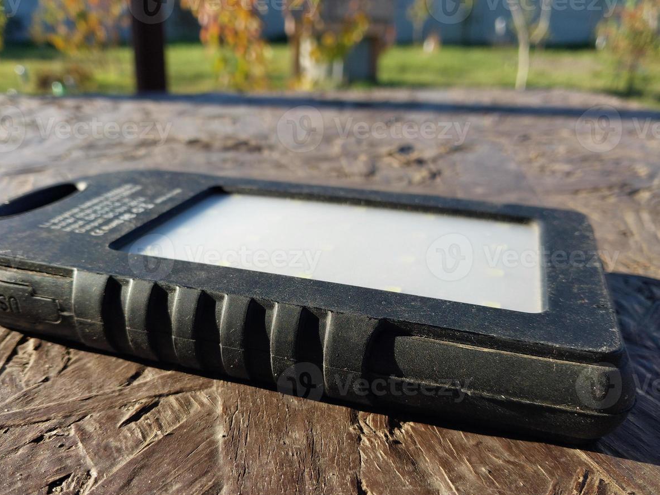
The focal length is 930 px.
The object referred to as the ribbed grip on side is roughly 0.052 m long.
